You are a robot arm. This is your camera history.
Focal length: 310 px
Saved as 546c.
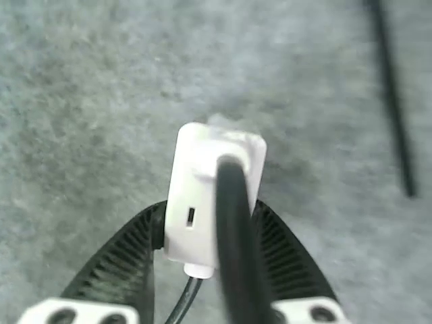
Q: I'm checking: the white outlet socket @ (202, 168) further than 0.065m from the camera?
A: Yes
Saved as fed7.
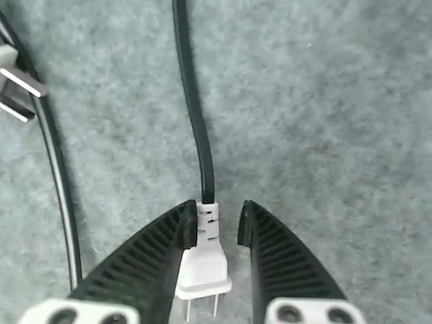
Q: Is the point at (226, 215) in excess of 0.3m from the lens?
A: No
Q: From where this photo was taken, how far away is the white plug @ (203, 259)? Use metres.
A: 0.124m
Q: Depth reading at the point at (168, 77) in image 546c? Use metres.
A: 0.133m
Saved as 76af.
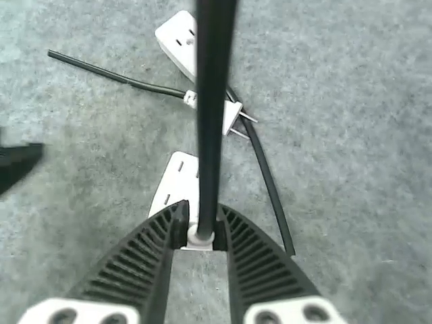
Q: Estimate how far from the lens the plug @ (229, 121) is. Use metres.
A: 0.206m
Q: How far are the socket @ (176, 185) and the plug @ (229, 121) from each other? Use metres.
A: 0.056m
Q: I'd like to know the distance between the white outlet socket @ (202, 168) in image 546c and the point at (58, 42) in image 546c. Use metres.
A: 0.089m
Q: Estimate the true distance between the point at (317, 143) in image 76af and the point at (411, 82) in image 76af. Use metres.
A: 0.079m
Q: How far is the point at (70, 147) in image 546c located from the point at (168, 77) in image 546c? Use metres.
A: 0.059m
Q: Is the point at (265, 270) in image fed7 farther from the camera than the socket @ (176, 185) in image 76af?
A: No
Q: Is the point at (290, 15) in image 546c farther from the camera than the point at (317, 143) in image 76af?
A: No
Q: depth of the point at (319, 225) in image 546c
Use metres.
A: 0.143m
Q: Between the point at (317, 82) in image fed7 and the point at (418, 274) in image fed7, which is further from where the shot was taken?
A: The point at (418, 274) in image fed7
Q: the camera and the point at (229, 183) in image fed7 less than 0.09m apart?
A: No
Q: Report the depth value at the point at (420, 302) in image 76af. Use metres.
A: 0.174m
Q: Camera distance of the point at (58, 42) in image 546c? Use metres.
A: 0.136m
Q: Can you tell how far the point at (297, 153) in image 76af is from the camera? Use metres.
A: 0.209m
